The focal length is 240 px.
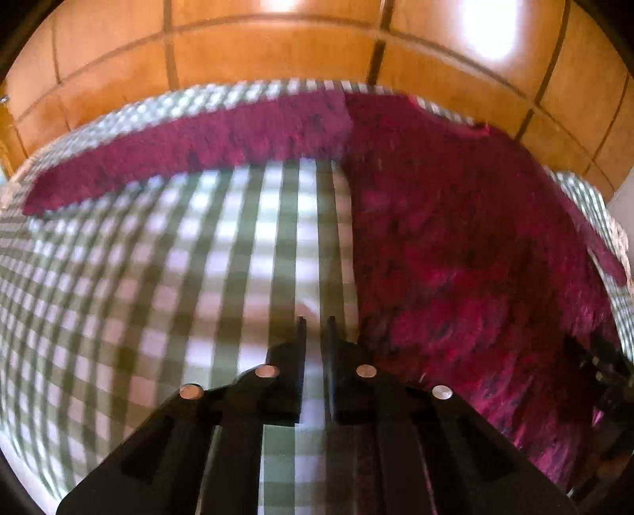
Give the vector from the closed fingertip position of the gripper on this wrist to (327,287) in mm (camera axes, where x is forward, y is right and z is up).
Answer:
(3, 8, 20)

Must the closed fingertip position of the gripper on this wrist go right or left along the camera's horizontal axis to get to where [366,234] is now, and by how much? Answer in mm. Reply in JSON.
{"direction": "right", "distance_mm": 33}

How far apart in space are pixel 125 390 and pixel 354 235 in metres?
0.166

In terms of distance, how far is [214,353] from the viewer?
0.108 meters

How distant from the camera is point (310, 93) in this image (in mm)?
258

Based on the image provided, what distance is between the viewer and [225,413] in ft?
0.185

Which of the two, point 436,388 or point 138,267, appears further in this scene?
point 138,267

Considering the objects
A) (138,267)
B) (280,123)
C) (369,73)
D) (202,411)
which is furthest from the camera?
(369,73)

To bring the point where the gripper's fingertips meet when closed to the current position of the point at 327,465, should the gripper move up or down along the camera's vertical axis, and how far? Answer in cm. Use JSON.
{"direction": "down", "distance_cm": 5.7}

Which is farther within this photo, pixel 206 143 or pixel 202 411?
pixel 206 143

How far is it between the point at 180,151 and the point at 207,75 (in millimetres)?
235

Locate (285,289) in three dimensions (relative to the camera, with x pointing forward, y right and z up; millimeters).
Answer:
(131, -15, -16)

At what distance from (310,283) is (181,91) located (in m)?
0.408

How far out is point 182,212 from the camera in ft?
0.509

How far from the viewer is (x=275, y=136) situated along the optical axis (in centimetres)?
19.2

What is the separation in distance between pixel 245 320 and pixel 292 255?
0.047 meters

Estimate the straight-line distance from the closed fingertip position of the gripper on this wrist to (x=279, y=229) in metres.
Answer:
0.063

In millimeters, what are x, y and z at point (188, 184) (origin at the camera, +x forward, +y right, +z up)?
(172, -101, 61)

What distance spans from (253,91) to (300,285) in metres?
0.317

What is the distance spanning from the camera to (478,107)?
333 mm

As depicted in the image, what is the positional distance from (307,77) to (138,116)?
10.89 inches

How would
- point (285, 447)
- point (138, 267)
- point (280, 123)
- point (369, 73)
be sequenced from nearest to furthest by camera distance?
point (285, 447), point (138, 267), point (280, 123), point (369, 73)

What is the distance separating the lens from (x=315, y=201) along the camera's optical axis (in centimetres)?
17.0

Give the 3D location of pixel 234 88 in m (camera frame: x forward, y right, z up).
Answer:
(0.297, -0.123, 0.270)

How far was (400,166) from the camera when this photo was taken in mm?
183

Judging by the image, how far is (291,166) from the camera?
191 mm

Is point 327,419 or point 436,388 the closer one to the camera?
point 436,388
